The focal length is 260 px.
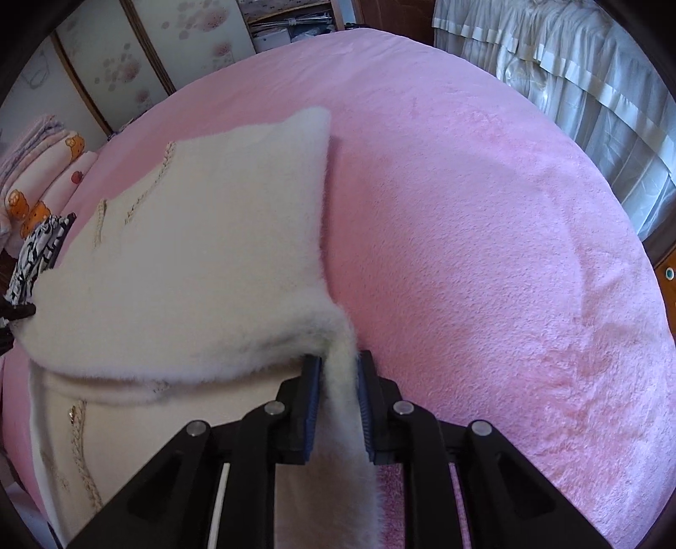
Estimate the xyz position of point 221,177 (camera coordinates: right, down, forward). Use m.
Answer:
(-0.103, -0.099, 0.194)

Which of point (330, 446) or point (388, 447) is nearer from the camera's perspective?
point (388, 447)

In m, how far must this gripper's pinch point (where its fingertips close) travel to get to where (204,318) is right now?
0.080

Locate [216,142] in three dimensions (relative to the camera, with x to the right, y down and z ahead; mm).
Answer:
(-137, -165, 229)

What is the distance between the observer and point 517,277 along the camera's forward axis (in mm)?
118

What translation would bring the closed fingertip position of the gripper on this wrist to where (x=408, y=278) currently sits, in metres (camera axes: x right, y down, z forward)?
(0.035, -0.043, 0.002)

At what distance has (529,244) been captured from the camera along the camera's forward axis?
0.124 metres

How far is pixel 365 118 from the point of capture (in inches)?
8.27

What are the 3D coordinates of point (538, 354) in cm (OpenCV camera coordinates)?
(10.0, 3.2, 9.9)

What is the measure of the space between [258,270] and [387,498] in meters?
0.134

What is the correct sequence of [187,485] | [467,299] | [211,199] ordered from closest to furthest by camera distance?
[187,485] < [467,299] < [211,199]

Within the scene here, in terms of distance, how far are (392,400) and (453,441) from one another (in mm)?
27

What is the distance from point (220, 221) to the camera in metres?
0.169

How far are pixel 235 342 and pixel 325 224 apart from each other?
0.291 feet

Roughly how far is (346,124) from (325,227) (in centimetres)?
13.3

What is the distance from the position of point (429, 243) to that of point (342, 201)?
64 mm

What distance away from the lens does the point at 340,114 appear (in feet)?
0.735

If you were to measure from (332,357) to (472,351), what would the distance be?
0.215 ft

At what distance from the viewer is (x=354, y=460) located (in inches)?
3.68

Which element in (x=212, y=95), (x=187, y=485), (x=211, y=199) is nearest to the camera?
(x=187, y=485)

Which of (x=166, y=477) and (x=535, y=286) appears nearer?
(x=166, y=477)

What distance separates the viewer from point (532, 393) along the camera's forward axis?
91 millimetres

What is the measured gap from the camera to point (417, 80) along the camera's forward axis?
0.781 feet

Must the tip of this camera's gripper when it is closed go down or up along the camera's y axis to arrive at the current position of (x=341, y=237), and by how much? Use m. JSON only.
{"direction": "up", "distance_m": 0.068}

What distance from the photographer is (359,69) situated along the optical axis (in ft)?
0.969

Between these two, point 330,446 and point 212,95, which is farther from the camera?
point 212,95

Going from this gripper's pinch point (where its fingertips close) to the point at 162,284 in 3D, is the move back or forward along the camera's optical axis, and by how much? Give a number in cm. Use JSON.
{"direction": "forward", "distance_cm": 2.7}
